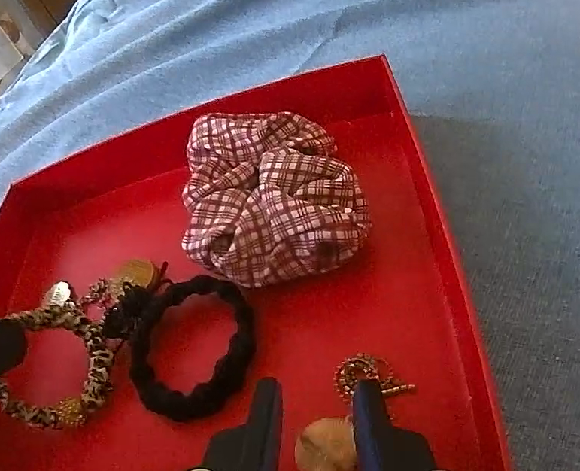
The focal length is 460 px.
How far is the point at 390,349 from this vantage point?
0.496ft

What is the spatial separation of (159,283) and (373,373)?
0.103m

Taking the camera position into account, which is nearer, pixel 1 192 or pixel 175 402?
pixel 175 402

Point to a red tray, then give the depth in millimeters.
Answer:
(457, 281), 126 millimeters

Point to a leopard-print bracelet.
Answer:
(59, 369)

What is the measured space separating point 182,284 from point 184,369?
0.034 meters

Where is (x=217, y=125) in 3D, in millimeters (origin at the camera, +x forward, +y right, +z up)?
(203, -33, 50)

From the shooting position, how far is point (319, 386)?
0.496 feet

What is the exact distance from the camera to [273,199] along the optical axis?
164 mm

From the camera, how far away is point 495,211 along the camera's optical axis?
0.572ft

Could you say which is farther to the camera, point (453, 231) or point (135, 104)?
point (135, 104)

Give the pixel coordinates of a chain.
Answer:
(325, 450)

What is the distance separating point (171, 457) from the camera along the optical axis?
0.489ft

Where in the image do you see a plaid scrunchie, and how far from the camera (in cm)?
[276,196], 16.3 cm

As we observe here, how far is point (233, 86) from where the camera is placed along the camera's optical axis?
12.05 inches

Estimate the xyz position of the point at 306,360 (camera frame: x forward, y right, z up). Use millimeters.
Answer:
(159, 6, -44)

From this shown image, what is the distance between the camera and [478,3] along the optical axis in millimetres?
290

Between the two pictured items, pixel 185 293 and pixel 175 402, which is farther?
pixel 185 293

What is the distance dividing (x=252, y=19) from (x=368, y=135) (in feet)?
0.657

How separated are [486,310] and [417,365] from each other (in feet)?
0.106

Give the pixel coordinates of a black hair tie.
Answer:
[194, 356]

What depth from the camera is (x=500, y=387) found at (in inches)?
5.17
